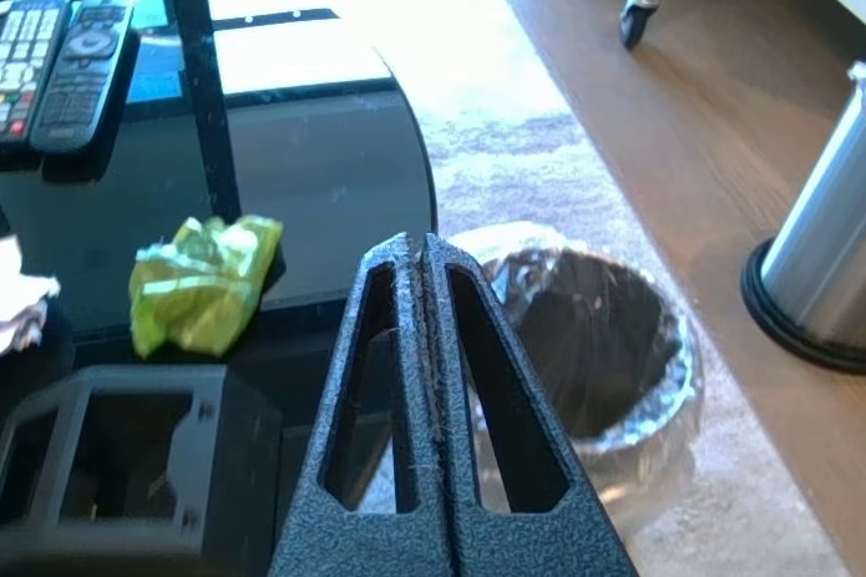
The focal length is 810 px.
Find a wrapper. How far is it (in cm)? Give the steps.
Pixel: (598, 324)
Endpoints: (536, 224), (674, 463)
Span in pixels = √((674 − 536)² + (463 − 224)²) = 276 px
Actual span ≈ 22.5 cm
Depth = focal length × actual span / span in pixels = 810 × 22.5 / 276 = 66.0 cm
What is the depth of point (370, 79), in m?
0.632
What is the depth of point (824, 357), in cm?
98.4
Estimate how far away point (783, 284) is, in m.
1.000
